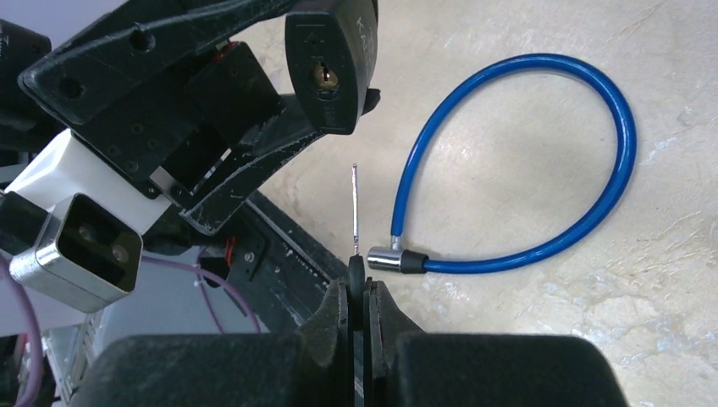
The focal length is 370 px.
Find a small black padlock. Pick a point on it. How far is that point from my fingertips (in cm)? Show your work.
Where the fingertips would meet: at (359, 298), depth: about 14.6 cm
Small black padlock: at (330, 30), depth: about 13.7 cm
Forward = object depth - fingertip depth = 13.7 - 14.6 = -0.9 cm
Right of the fingertips: about -1.1 cm
Down from the fingertips: about -10.2 cm
Total distance = sqrt(forward^2 + right^2 + down^2) = sqrt((-0.9)^2 + (-1.1)^2 + (-10.2)^2) = 10.3 cm
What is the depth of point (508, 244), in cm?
32.1
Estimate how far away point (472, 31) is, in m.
0.351
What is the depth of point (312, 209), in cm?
46.6
